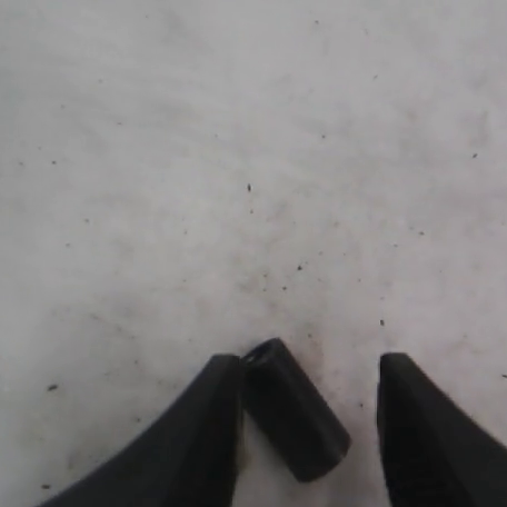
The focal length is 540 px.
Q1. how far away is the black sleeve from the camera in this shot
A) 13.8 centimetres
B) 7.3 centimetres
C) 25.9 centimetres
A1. A

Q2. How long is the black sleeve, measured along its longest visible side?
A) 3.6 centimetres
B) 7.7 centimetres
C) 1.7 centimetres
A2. A

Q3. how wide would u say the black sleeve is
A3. 1.7 centimetres

